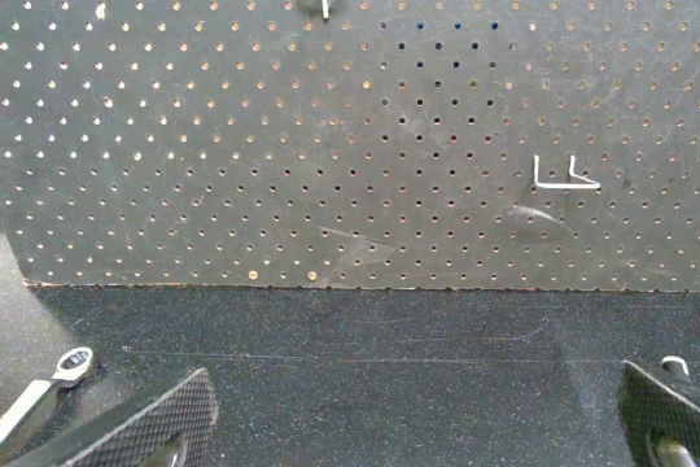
> The gripper stays where it is. In which sideways direction in the picture should the wrench at <75, 363> be moved to line up with it?
right
> Imagine someone sliding the pegboard at <254, 144> over to the wrench at <75, 363>. Right or left, in the image?
left
> The pegboard at <254, 144> remains still. In the picture, must the wrench at <75, 363> travel down or up to get to it?
up
